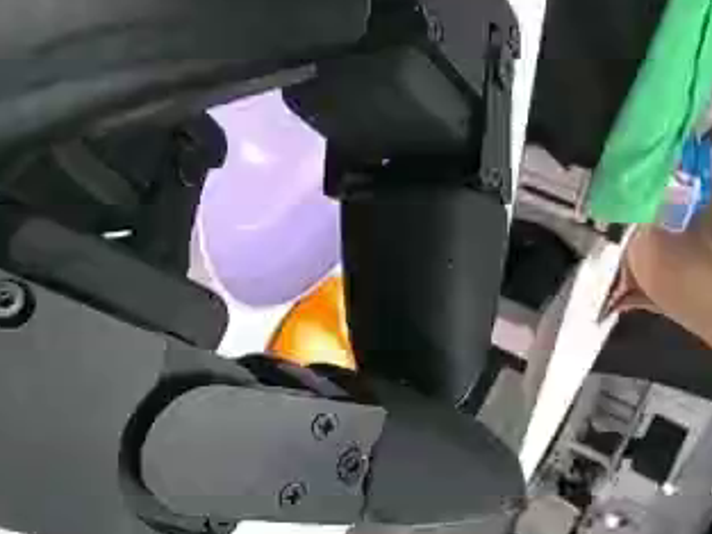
Query: Which is nearest the camera out of the surface at (631, 30) and the surface at (597, 335)?
Result: The closer one is the surface at (631, 30).
Query: Check which of the surface at (576, 332) and the surface at (606, 528) is farther from the camera.
Result: The surface at (606, 528) is further away.
Query: Relative to the surface at (262, 219), how far back does the surface at (601, 482) sit?
Result: My estimate is 5.50 m.
Query: Length of the straight line joining the surface at (601, 482) and the surface at (631, 30)?
Result: Close to 5.50 m.
